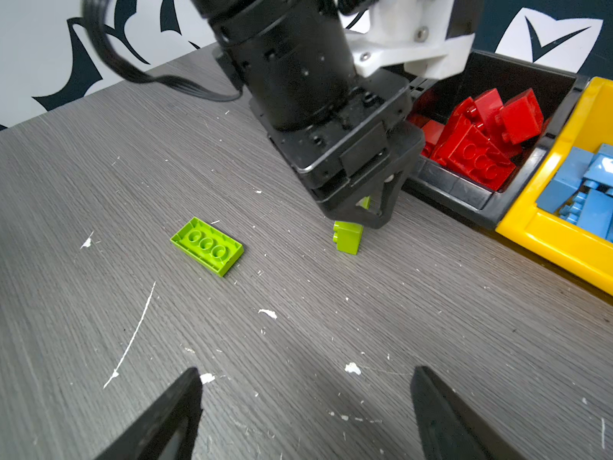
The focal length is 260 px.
Point (537, 115): less than 400mm from camera? -> Yes.
Does point (269, 403) appear deeper in the image than point (429, 419)? -> Yes.
Point (293, 63) and point (140, 360): which of them is farther from the lens? -> Point (140, 360).
